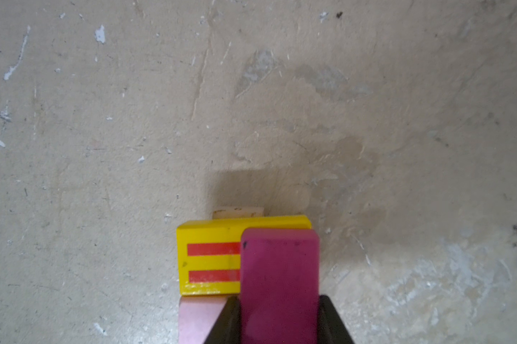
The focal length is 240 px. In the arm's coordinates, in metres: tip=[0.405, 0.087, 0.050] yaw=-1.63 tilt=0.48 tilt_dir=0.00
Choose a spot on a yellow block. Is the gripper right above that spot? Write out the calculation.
Yellow block: pixel (208, 241)
Spot straight below the gripper: (272, 311)
Error right in the picture ~ -0.027 m
Error up in the picture ~ 0.024 m
Picture right, in the arm's axes = (cos(yaw), sin(yaw)) = (cos(-1.63), sin(-1.63)) = (-0.059, -0.998)
Picture up, in the arm's axes = (-sin(yaw), cos(yaw)) = (0.998, -0.059)
Move = error right * picture right + error up * picture up = -0.027 * (-0.059, -0.998) + 0.024 * (0.998, -0.059) = (0.026, 0.026) m
New position = tip + move = (0.405, 0.087) + (0.026, 0.026) = (0.431, 0.113) m
Distance to move = sqrt(0.026**2 + 0.026**2) = 0.037 m
Lined up (within 0.02 m)? 0.037 >= 0.02, so no
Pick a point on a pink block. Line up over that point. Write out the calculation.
Pink block: pixel (279, 253)
Spot straight below the gripper: (272, 311)
Error right in the picture ~ 0.003 m
Error up in the picture ~ 0.024 m
Picture right, in the arm's axes = (cos(yaw), sin(yaw)) = (cos(-1.63), sin(-1.63)) = (-0.059, -0.998)
Picture up, in the arm's axes = (-sin(yaw), cos(yaw)) = (0.998, -0.059)
Move = error right * picture right + error up * picture up = 0.003 * (-0.059, -0.998) + 0.024 * (0.998, -0.059) = (0.024, -0.004) m
New position = tip + move = (0.405, 0.087) + (0.024, -0.004) = (0.429, 0.083) m
Distance to move = sqrt(0.024**2 + (-0.004)**2) = 0.024 m
Already lined up (within 0.02 m)? 0.024 >= 0.02, so no
